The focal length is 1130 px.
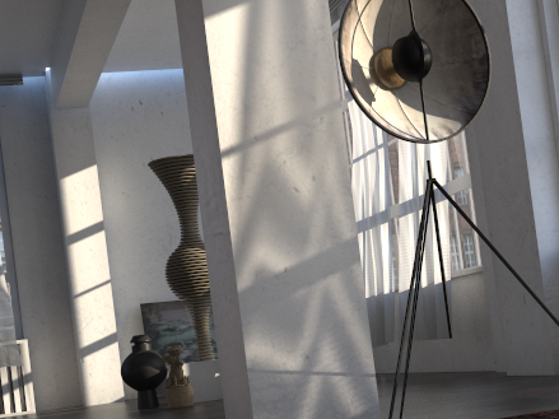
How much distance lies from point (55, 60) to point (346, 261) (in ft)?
27.0

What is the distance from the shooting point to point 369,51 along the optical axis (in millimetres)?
4835

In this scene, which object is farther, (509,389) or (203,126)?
(509,389)

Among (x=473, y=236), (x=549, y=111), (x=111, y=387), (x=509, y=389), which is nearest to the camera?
(x=509, y=389)

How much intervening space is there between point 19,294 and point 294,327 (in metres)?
8.99

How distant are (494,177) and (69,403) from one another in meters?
7.02

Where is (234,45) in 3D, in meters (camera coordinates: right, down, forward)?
(-0.20, -0.72, 5.09)

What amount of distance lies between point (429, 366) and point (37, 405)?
5.14m

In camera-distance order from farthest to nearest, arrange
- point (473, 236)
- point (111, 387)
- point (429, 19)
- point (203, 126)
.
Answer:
point (111, 387)
point (473, 236)
point (203, 126)
point (429, 19)

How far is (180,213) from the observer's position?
35.5ft

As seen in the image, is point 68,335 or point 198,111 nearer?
point 198,111

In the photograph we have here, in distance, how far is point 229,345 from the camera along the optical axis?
5172mm

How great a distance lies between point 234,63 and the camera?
5076 mm

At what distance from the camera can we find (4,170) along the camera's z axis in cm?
1352

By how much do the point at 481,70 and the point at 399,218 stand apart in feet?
18.0

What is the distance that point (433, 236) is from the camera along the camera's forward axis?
9534 millimetres

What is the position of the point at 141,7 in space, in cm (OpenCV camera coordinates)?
(-138, -202, 1155)

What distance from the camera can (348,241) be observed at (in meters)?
5.09

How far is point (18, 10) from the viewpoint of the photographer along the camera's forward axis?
11.2m

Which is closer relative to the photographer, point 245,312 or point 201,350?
point 245,312

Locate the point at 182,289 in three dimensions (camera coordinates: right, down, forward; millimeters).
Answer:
(-911, 757, 10598)

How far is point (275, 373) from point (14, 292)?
899 centimetres

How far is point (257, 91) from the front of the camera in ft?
16.7
